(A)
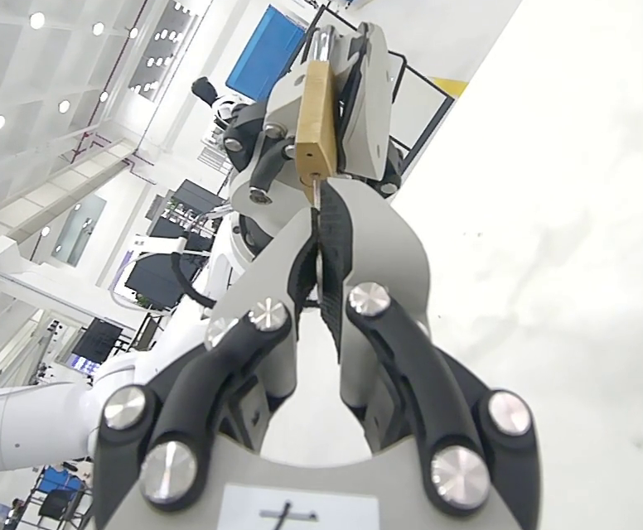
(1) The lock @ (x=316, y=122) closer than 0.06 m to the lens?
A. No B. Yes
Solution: A. No
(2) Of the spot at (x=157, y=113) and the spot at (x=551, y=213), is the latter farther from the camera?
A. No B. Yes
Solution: A. No
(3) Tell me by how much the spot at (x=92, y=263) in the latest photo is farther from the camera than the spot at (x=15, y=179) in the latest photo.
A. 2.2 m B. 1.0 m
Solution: B. 1.0 m
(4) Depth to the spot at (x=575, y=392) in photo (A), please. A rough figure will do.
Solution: 0.3 m
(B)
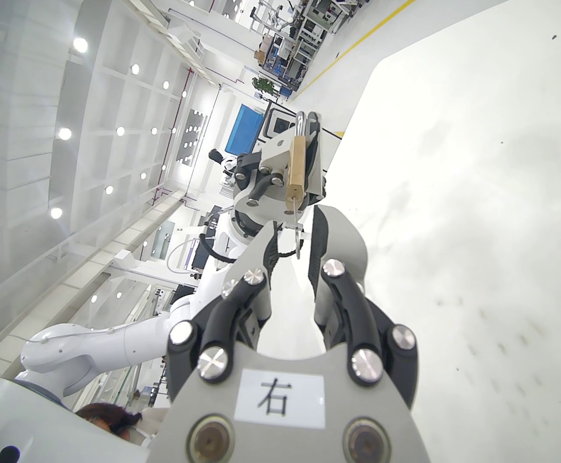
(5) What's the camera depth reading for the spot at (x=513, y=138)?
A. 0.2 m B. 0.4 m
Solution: A. 0.2 m
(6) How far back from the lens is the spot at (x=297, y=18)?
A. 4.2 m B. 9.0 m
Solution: A. 4.2 m
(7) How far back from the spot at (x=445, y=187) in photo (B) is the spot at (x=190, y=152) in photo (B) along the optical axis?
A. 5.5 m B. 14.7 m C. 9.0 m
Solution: A. 5.5 m
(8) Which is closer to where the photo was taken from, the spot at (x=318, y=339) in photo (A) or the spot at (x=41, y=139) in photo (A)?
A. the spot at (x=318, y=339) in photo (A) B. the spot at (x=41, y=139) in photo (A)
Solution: A. the spot at (x=318, y=339) in photo (A)
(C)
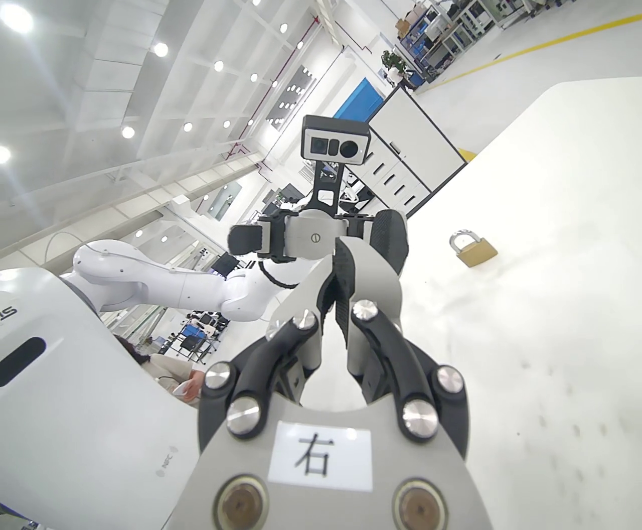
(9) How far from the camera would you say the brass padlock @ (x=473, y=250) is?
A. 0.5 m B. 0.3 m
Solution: B. 0.3 m
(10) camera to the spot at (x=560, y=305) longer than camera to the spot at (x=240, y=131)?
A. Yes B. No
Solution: B. No
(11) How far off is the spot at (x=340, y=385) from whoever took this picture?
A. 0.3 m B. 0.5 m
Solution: B. 0.5 m
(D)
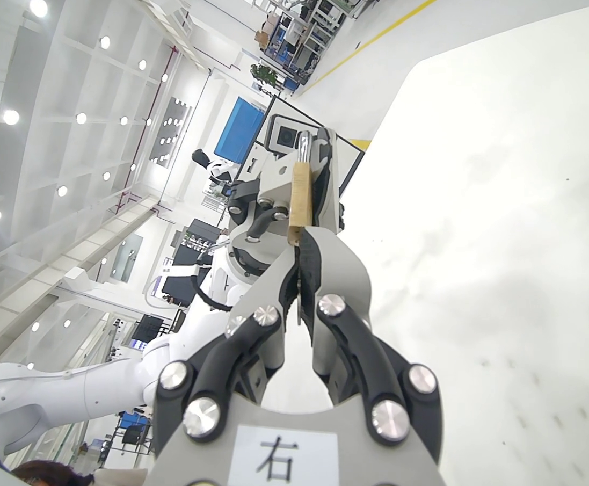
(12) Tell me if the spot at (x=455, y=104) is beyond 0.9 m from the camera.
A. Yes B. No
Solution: B. No
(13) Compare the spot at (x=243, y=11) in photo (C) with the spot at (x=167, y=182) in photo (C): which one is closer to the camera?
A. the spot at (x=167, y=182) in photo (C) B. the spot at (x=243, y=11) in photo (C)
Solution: B. the spot at (x=243, y=11) in photo (C)
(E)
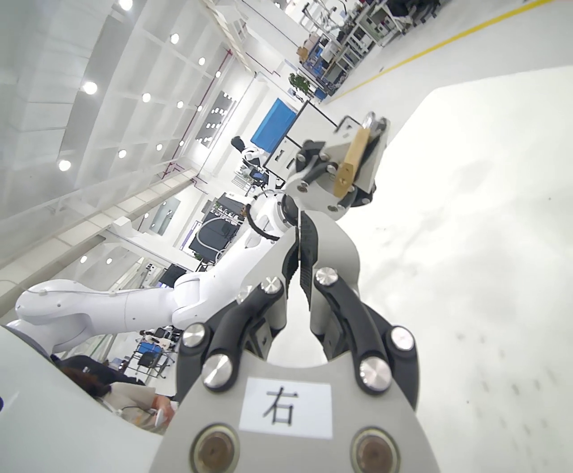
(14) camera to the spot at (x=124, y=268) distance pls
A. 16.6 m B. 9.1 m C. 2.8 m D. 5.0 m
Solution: D. 5.0 m
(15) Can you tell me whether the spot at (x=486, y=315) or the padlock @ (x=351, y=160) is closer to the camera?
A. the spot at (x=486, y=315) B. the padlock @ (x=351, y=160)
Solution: B. the padlock @ (x=351, y=160)
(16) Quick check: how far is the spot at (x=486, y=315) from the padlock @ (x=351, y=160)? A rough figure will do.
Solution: 0.2 m
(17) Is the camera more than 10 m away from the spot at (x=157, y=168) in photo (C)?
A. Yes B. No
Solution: B. No
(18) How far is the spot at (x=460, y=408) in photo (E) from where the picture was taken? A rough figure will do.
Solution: 0.2 m
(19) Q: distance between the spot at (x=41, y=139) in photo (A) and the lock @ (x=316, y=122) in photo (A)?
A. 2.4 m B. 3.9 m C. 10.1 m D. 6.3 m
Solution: D. 6.3 m
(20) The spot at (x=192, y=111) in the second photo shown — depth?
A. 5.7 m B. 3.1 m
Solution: A. 5.7 m
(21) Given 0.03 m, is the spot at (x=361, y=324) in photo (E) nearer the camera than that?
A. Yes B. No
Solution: B. No
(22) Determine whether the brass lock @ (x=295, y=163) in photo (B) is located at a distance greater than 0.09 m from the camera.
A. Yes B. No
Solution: A. Yes
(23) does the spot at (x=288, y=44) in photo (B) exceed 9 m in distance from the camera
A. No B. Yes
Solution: A. No
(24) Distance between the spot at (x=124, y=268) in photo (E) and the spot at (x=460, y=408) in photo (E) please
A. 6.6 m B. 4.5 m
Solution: A. 6.6 m
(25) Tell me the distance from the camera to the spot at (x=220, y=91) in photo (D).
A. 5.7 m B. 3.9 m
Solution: A. 5.7 m
